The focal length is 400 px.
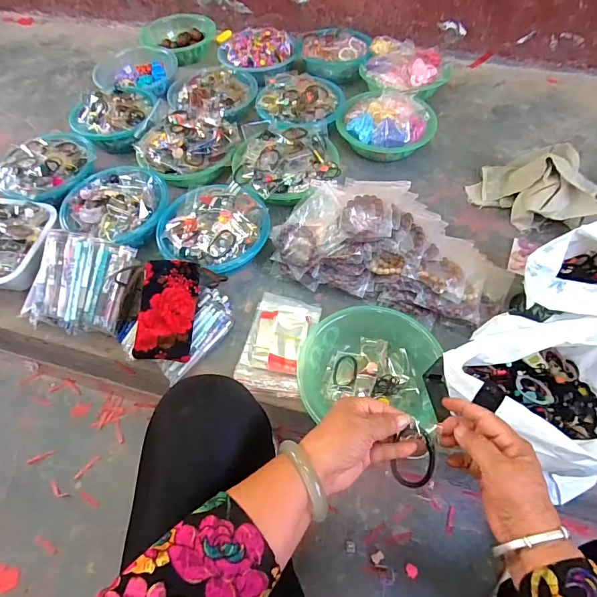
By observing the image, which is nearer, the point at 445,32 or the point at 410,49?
the point at 410,49

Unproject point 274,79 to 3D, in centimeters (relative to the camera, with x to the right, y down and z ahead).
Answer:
(-6.6, -58.8, 107.0)

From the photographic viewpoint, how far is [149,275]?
0.703 metres

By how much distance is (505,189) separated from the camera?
0.904m

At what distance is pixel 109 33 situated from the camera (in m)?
1.500

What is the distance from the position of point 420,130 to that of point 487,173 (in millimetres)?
190

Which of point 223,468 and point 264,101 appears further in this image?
point 264,101

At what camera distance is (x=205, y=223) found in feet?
2.610

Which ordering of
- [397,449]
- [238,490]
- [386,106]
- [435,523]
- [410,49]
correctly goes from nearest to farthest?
[238,490], [397,449], [435,523], [386,106], [410,49]

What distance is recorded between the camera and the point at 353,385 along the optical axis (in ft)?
2.232

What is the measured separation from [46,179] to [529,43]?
137.7cm

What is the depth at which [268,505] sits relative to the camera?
33.6 cm

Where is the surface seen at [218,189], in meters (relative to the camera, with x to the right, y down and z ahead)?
(-0.172, -0.235, 0.857)

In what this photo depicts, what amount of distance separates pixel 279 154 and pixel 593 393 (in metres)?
0.735

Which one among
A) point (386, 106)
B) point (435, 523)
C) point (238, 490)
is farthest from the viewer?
point (386, 106)

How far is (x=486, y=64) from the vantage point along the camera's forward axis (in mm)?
1249

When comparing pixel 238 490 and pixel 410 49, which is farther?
pixel 410 49

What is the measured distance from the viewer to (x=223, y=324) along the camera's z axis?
731 mm

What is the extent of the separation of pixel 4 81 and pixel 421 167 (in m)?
1.332

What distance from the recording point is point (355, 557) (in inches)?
28.32

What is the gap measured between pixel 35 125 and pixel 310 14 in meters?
0.893

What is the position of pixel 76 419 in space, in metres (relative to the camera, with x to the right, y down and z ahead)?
(-0.487, 0.265, 0.875)

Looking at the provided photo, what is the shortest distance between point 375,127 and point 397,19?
57.4 centimetres
